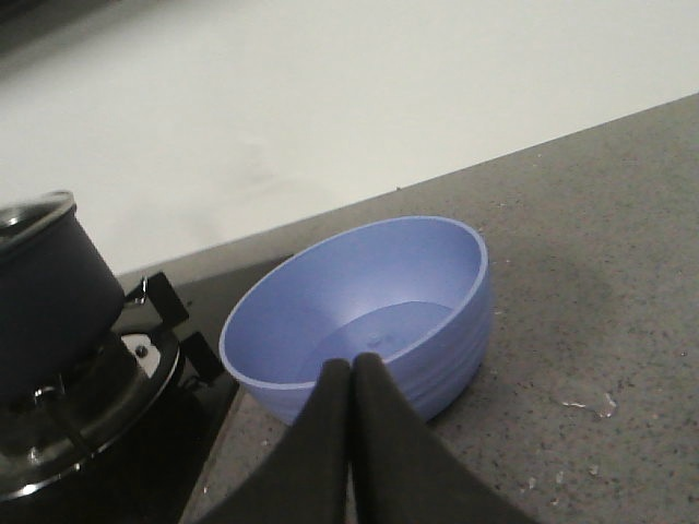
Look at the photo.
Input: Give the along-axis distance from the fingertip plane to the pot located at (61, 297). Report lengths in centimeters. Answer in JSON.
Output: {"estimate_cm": 20.9}
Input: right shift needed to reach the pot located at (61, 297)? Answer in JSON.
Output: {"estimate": false}
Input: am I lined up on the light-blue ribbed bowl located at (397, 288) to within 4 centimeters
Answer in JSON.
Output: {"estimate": false}
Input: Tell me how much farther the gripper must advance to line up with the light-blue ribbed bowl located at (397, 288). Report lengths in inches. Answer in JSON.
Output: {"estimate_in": 8.6}
